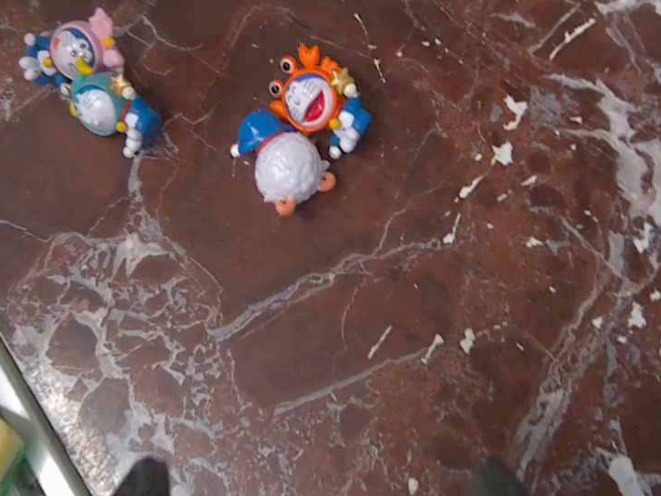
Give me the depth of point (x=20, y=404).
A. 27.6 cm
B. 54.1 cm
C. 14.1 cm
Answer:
A
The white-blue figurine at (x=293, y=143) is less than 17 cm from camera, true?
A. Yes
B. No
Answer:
B
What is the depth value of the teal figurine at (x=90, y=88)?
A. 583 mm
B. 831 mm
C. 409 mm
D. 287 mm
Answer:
D
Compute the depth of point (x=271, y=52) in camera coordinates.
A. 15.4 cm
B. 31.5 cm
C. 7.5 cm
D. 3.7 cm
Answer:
B
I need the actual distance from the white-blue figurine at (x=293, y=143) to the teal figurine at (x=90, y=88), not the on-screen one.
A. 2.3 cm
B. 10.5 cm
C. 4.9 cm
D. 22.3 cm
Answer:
B
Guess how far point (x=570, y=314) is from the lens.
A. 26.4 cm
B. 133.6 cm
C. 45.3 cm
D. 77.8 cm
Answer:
A
